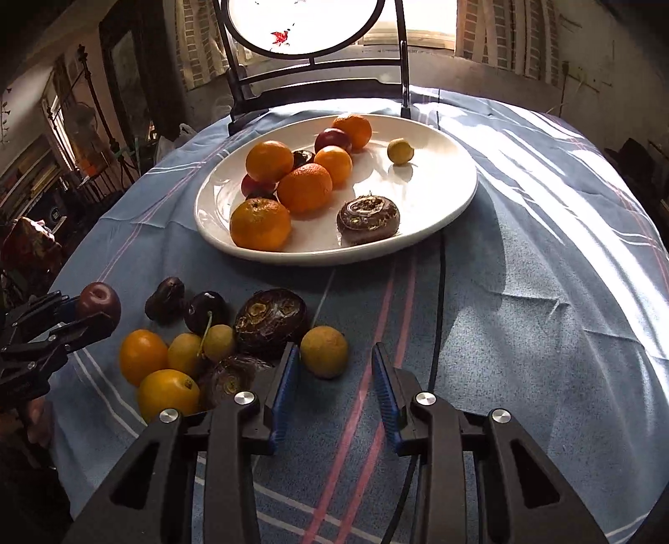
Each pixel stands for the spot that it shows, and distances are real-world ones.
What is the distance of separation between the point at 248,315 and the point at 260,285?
41 millimetres

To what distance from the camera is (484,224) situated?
171 mm

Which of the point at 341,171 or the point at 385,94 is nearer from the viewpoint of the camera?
the point at 341,171

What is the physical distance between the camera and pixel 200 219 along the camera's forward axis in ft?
0.592

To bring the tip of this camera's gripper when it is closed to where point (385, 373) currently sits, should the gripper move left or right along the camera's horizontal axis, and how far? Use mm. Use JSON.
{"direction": "right", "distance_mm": 18}

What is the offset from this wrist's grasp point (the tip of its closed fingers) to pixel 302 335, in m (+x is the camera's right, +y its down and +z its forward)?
(-0.020, -0.009, 0.008)

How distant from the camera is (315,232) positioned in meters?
0.189

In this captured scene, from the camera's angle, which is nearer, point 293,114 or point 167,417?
point 167,417

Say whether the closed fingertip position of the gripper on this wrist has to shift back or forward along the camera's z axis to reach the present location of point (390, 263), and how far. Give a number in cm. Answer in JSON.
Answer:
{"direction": "forward", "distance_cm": 4.1}

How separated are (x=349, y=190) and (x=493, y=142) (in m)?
0.267

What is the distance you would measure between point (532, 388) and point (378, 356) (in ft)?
0.299

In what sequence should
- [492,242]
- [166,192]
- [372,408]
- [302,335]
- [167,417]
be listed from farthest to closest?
1. [166,192]
2. [492,242]
3. [302,335]
4. [372,408]
5. [167,417]

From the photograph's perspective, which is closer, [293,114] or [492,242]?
[492,242]

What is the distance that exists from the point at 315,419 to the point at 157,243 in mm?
244

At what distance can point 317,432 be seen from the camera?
11.0cm

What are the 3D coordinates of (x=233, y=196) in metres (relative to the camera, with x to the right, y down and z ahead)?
(-0.103, -0.088, 0.232)

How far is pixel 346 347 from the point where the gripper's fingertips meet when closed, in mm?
9

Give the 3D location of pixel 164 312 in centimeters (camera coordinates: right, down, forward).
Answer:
(-12.1, 2.0, 15.2)

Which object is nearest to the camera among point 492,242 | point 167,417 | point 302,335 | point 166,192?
point 167,417

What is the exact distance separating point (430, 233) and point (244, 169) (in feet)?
0.733

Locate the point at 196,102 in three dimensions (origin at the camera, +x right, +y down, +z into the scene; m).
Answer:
(-0.838, -1.094, 1.078)

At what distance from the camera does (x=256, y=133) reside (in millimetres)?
357

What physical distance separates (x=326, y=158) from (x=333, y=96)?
0.321 meters

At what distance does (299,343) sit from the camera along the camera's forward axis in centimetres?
13.5

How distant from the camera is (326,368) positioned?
0.389 ft

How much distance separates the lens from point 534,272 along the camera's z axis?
137 mm

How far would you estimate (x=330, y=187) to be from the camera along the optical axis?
0.193 metres
